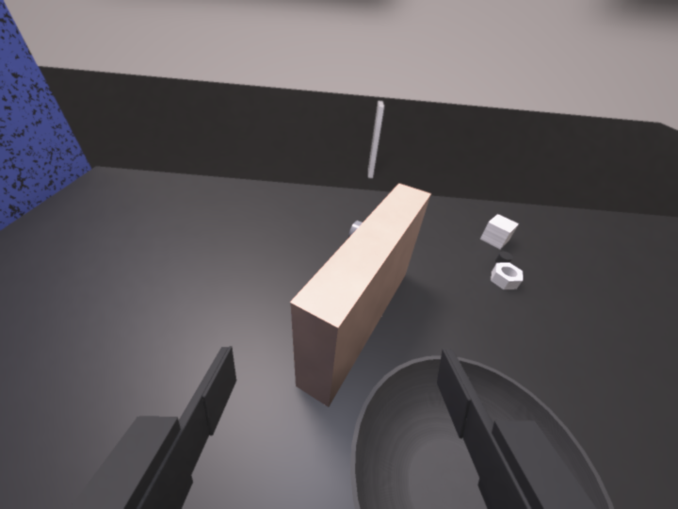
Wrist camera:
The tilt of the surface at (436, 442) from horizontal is 3 deg.
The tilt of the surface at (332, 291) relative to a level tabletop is 0 deg.
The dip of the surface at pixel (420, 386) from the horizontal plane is 55 deg.
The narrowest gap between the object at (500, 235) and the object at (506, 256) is 0.9 in.
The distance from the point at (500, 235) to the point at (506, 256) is 1.6 in.
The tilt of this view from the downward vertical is 48 deg.
